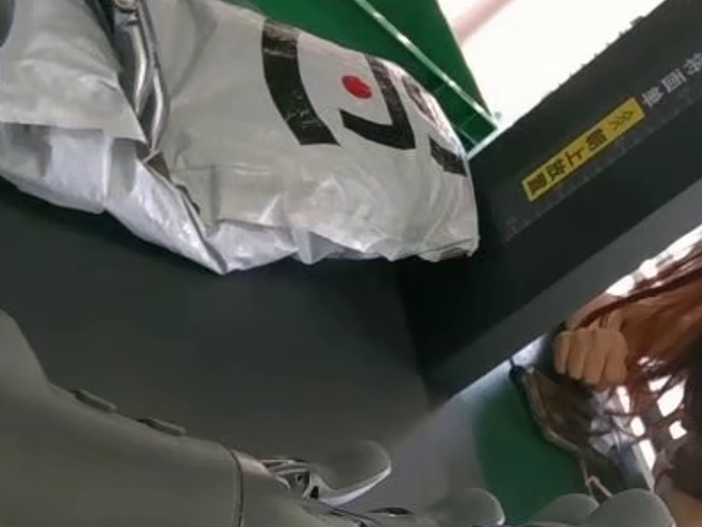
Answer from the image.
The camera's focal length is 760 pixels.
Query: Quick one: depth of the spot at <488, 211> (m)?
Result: Approximately 0.517 m.
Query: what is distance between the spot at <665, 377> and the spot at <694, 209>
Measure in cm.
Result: Approximately 44.7 cm.
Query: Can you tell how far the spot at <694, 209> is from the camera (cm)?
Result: Approximately 42.1 cm.
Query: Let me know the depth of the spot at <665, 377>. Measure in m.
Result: Approximately 0.809 m.
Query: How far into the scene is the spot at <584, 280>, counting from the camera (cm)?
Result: Approximately 44.7 cm.
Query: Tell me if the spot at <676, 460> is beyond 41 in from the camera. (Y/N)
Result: N.
